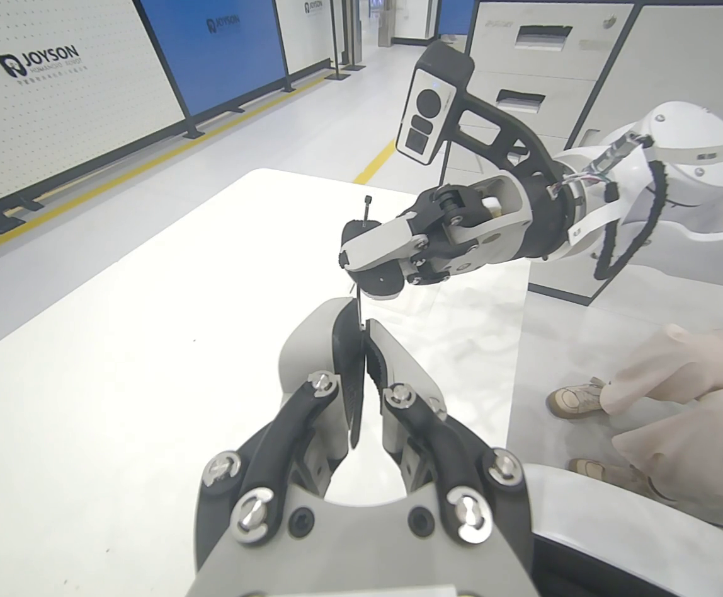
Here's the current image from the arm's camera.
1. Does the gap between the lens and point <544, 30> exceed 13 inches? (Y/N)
Y.
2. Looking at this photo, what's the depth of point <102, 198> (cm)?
Approximately 162.8 centimetres.
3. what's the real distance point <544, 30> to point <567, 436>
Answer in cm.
Approximately 109.3 centimetres.
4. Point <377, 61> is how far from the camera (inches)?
Approximately 125.8 inches.
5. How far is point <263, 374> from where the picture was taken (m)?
Approximately 0.305 metres.
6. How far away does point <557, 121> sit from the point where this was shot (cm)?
Approximately 80.8 centimetres.
